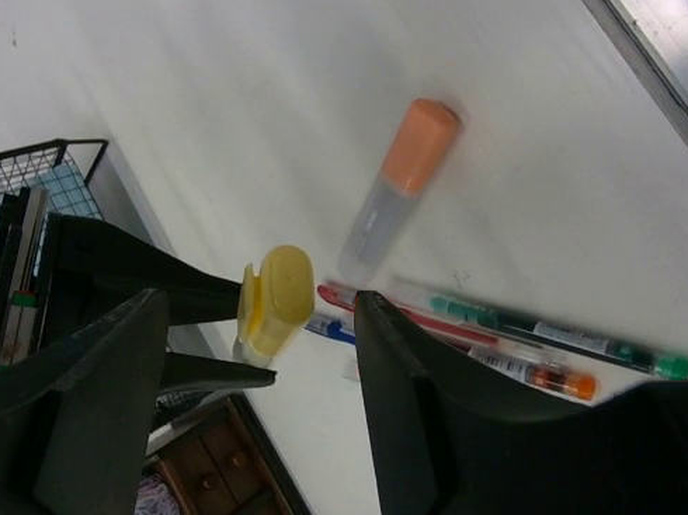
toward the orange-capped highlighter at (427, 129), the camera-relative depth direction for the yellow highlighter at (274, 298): farther
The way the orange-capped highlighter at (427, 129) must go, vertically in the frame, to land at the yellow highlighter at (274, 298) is down.
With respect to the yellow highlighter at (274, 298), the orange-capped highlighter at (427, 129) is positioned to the right in the frame.
